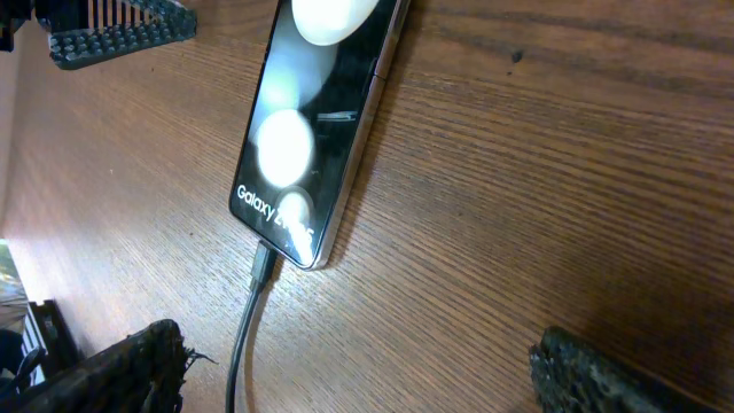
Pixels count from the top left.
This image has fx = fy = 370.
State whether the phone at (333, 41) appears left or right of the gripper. Left
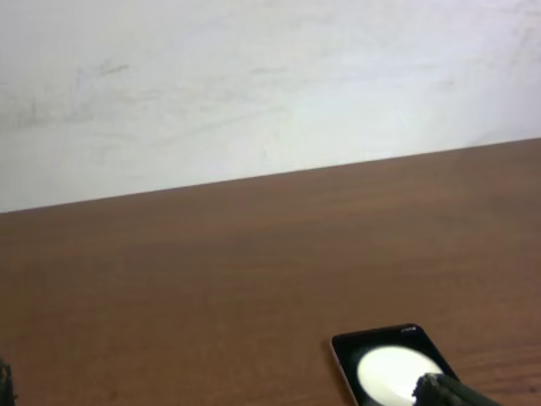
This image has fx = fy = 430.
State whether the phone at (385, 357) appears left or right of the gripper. Right
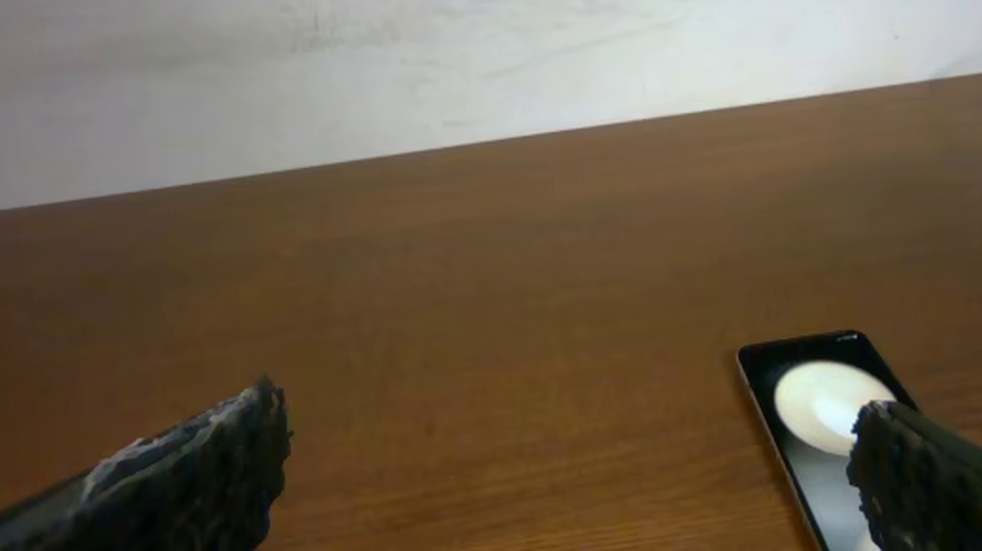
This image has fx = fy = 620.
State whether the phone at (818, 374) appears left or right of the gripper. Right
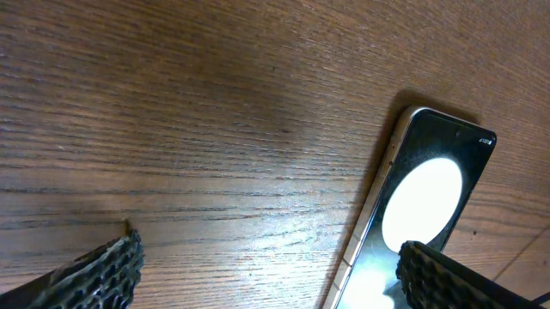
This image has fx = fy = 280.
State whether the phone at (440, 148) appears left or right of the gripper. Right
